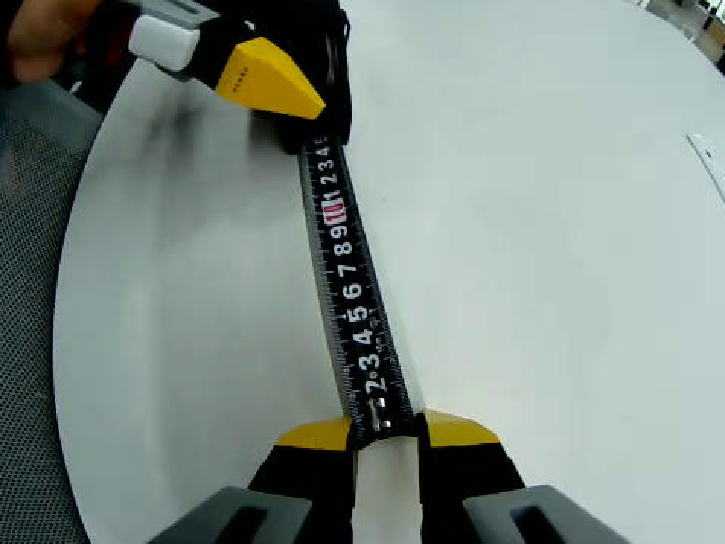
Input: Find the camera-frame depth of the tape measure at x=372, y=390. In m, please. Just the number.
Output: 0.117
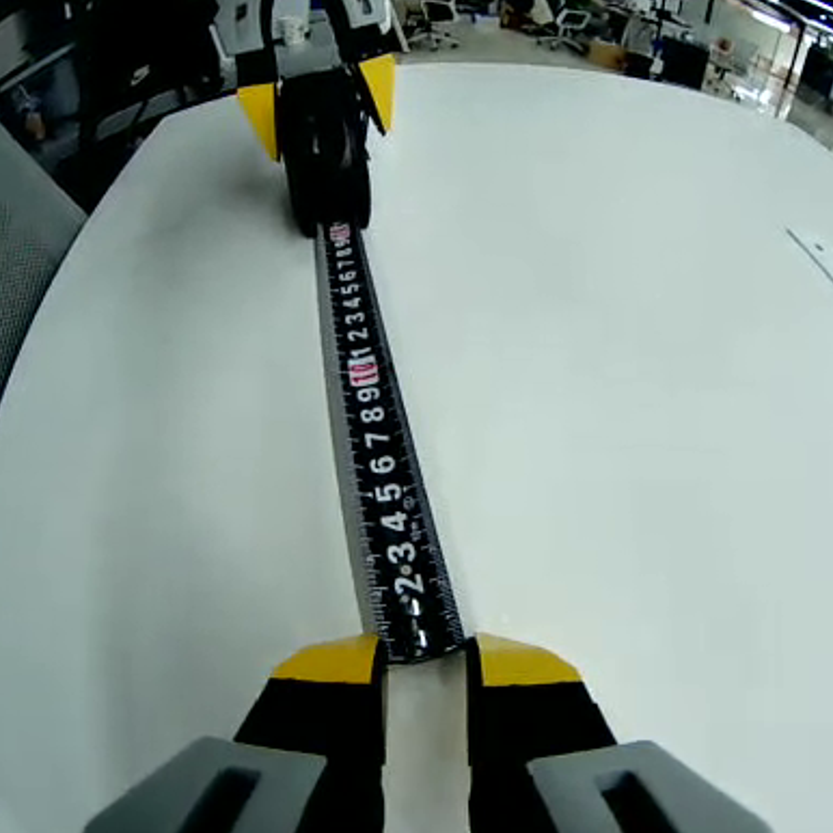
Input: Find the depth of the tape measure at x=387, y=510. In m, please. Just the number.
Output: 0.139
